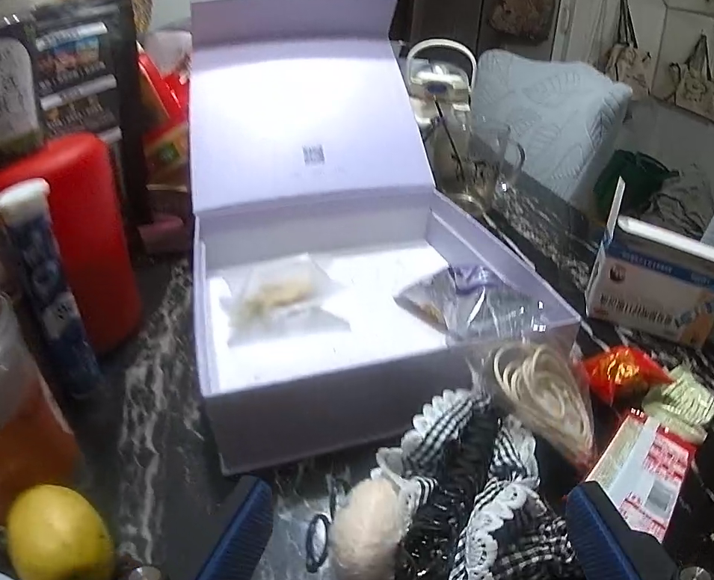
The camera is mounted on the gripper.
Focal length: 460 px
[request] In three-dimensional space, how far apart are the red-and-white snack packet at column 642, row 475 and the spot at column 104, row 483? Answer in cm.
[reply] The distance of the red-and-white snack packet at column 642, row 475 from the spot at column 104, row 483 is about 30.1 centimeters.
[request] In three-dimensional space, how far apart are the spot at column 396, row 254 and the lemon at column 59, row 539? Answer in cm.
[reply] The distance of the spot at column 396, row 254 from the lemon at column 59, row 539 is about 35.6 centimeters.
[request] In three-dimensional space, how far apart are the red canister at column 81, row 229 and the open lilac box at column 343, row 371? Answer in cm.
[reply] The distance of the red canister at column 81, row 229 from the open lilac box at column 343, row 371 is about 19.9 centimeters.
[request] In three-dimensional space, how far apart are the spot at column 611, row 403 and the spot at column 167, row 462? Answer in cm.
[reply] The distance of the spot at column 611, row 403 from the spot at column 167, row 462 is about 27.0 centimeters.
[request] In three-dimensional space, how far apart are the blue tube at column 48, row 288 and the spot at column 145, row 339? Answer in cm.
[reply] The distance of the blue tube at column 48, row 288 from the spot at column 145, row 339 is about 10.8 centimeters.
